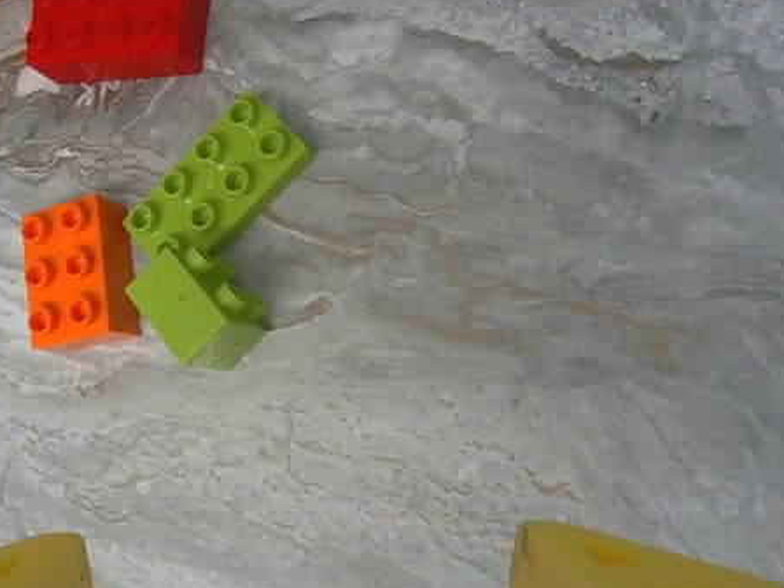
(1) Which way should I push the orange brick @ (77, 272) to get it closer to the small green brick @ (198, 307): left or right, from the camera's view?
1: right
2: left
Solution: 1
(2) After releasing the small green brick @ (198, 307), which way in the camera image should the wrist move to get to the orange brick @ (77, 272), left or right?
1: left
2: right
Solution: 1
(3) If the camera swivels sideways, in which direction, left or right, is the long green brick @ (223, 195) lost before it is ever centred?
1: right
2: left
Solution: 1
